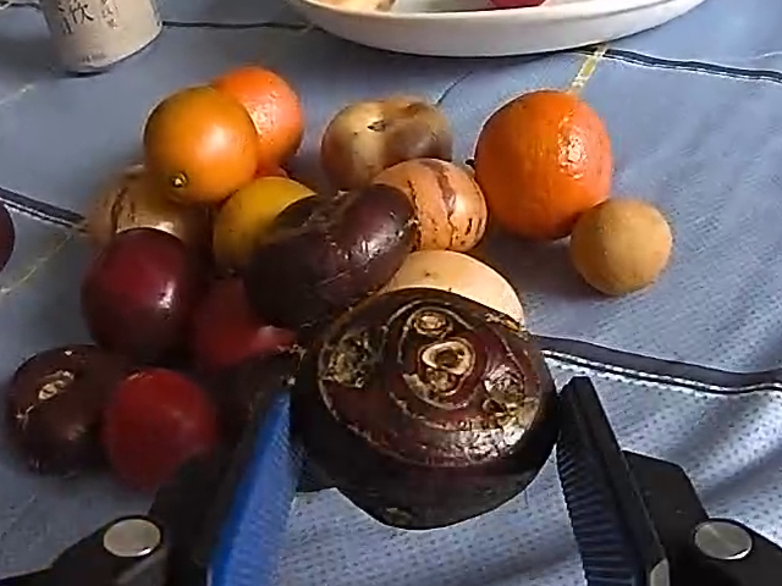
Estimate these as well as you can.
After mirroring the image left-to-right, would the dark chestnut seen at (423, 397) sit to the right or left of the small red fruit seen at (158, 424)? left
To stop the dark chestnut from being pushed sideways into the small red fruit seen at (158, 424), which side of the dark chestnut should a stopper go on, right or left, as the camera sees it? left
